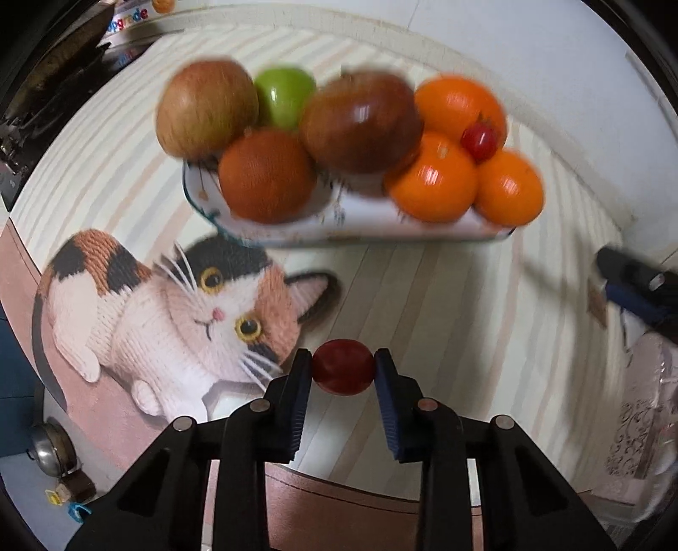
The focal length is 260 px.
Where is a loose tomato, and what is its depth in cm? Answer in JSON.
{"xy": [343, 373], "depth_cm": 10.5}
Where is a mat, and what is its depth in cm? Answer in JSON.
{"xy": [424, 305], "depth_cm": 17.2}
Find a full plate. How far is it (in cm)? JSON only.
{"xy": [360, 233], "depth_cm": 15.1}
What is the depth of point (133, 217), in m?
0.153
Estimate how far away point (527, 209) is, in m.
0.140
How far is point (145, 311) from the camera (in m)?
0.141
